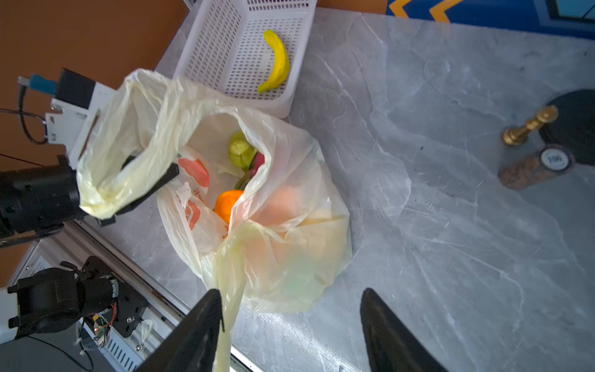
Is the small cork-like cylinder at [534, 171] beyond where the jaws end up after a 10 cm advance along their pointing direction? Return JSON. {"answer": true}
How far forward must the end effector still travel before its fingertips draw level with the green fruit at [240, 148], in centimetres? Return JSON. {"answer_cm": 30.3}
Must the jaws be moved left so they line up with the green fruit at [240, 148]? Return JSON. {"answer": true}
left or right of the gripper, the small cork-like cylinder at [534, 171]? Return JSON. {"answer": "right"}
